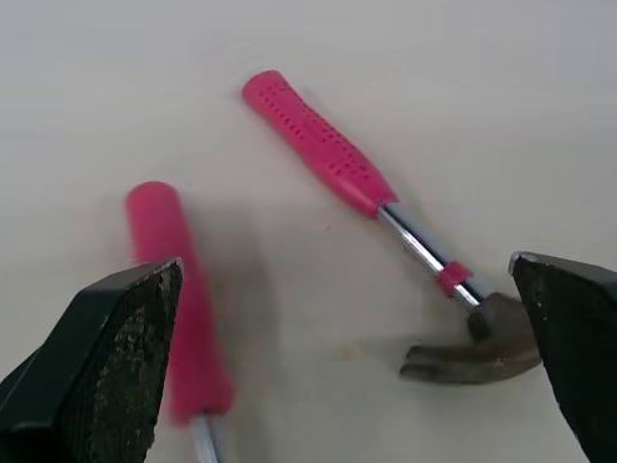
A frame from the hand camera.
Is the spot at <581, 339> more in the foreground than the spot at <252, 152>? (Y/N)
Y
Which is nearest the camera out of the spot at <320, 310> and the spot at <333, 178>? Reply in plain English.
Of the spot at <333, 178> and the spot at <320, 310>, the one nearer the lens is the spot at <320, 310>.
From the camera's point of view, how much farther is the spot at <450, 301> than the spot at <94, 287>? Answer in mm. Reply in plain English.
From the camera, the spot at <450, 301> is more distant than the spot at <94, 287> by 91mm.
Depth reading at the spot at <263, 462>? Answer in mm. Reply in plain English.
The distance between the camera and the spot at <263, 462> comes out to 126mm.
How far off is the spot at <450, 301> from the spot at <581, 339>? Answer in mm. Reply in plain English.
The spot at <581, 339> and the spot at <450, 301> sit about 88mm from each other.
